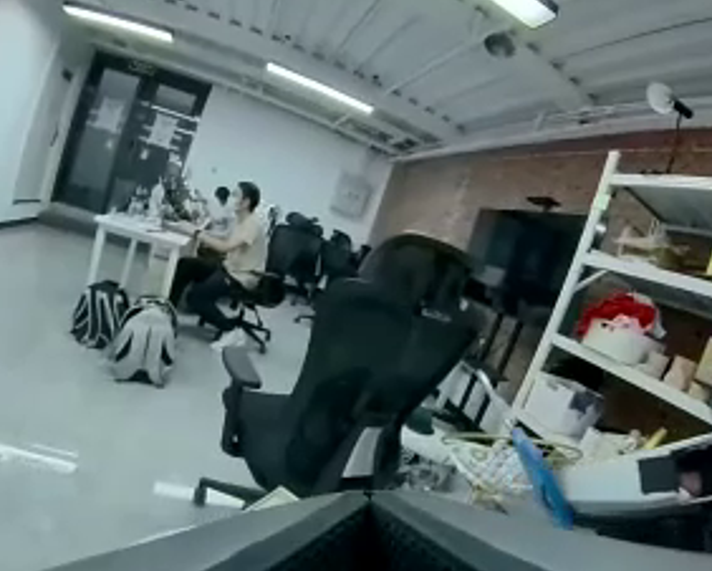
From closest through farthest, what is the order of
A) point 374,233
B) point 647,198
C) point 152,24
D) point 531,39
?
1. point 647,198
2. point 531,39
3. point 152,24
4. point 374,233

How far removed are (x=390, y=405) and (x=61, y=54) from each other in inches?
198.48

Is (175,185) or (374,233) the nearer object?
(175,185)

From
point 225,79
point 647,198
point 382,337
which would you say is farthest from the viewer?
point 225,79

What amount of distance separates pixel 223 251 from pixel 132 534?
76.17 inches

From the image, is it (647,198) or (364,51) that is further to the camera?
(364,51)

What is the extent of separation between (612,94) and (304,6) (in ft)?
8.423

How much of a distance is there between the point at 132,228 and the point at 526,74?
2.937 m

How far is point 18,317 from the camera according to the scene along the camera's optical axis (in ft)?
6.219

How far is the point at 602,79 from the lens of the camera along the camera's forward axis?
2366 millimetres

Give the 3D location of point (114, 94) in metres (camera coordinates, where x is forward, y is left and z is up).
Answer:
(4.230, 3.111, 2.504)

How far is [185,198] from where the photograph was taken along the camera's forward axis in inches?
134.27

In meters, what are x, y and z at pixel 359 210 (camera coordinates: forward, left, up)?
(5.034, -0.050, 0.993)

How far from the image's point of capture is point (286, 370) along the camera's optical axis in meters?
2.727

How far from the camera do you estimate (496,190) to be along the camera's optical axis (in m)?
3.452

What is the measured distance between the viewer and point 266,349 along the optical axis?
2.976 metres

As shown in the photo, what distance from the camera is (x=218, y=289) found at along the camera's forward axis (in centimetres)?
264.4

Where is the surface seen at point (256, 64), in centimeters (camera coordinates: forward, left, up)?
(400.0, 113.6, 254.2)

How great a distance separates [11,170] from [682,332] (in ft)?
18.825

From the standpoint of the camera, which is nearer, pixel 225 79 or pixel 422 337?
pixel 422 337

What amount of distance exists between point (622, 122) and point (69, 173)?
592.0cm

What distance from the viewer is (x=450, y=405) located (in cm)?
293.7

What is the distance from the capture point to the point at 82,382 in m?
1.614
